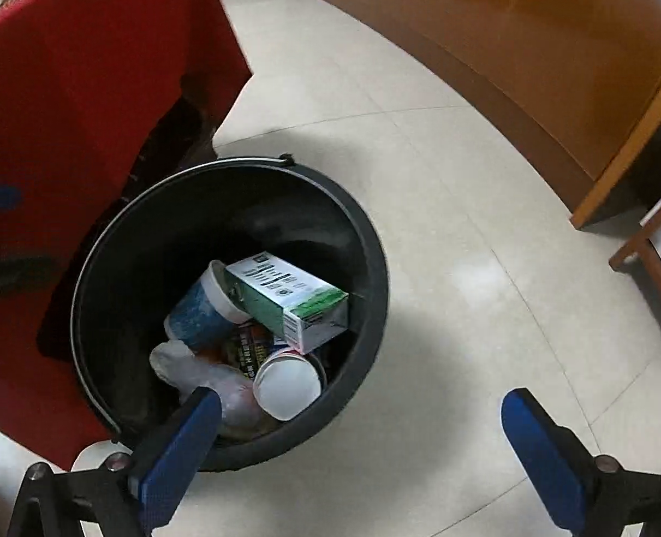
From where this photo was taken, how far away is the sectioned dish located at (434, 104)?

I can't find the sectioned dish in this picture.

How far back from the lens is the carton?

Looks like 29.1 cm.

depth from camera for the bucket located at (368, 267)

Close to 24.0 cm.

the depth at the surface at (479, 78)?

Looks like 71.2 cm.

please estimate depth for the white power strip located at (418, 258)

This image doesn't seem to have a white power strip in it.

